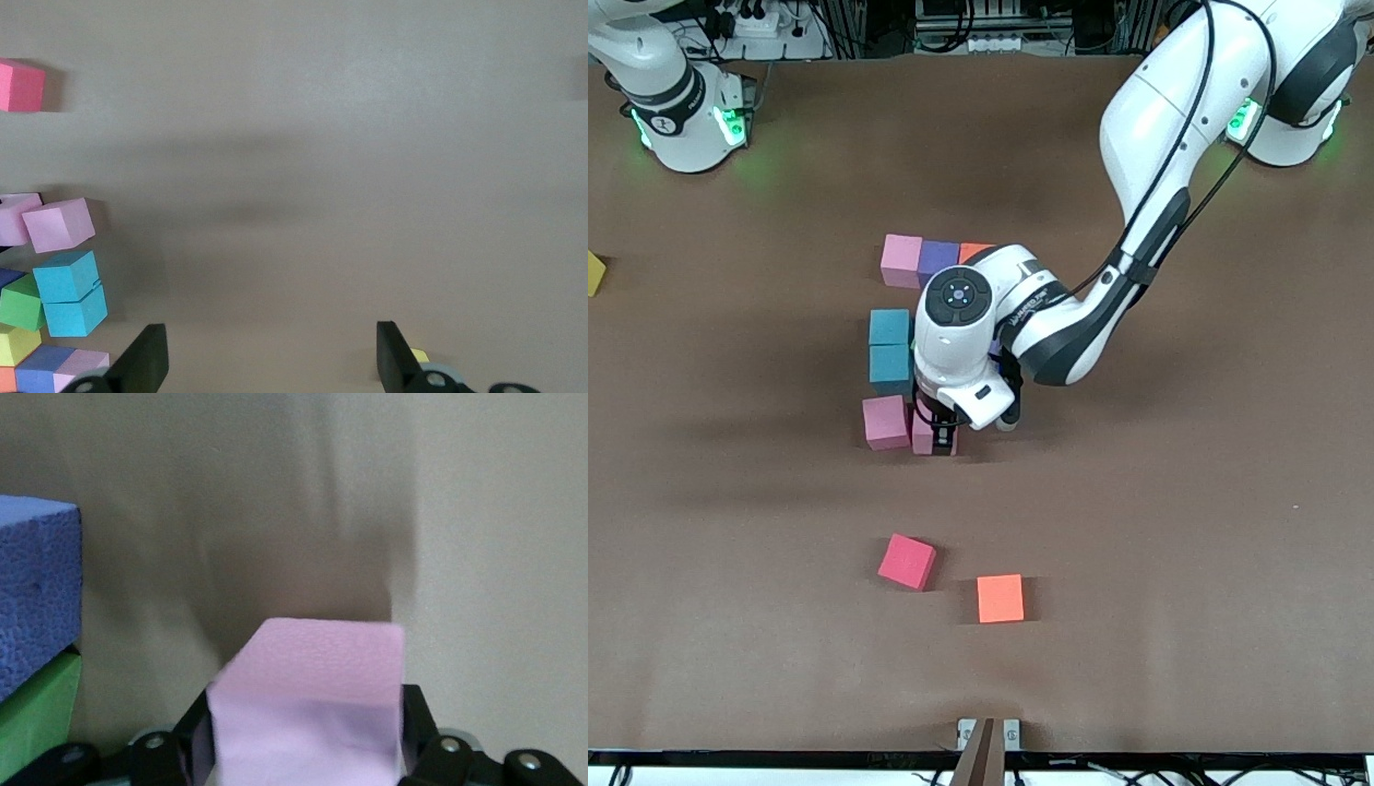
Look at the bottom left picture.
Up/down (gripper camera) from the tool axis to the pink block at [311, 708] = up
